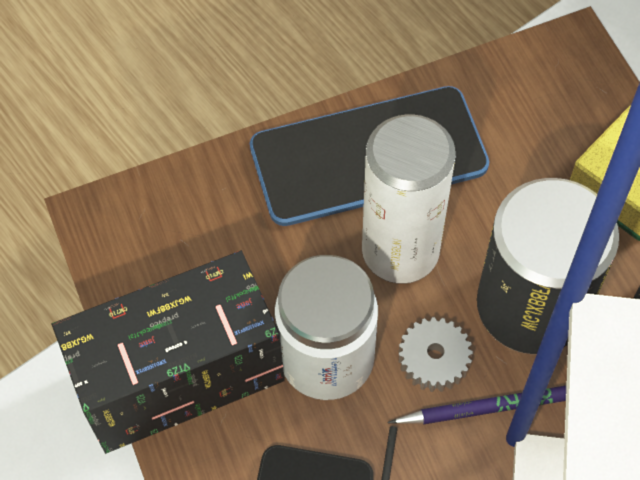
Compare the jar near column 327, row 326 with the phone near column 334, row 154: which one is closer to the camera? jar
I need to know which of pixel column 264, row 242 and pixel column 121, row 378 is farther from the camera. pixel column 264, row 242
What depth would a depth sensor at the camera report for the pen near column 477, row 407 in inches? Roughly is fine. 31
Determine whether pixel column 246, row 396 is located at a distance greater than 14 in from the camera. yes
